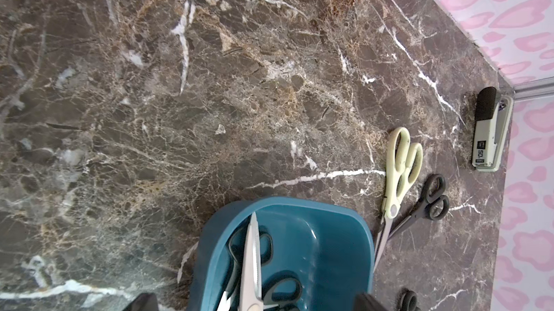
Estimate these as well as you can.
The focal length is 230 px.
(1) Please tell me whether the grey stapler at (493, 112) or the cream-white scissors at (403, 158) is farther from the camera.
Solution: the grey stapler
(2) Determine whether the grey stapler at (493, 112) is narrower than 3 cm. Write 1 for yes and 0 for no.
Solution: 0
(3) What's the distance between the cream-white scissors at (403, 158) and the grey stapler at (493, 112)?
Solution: 28.6 cm
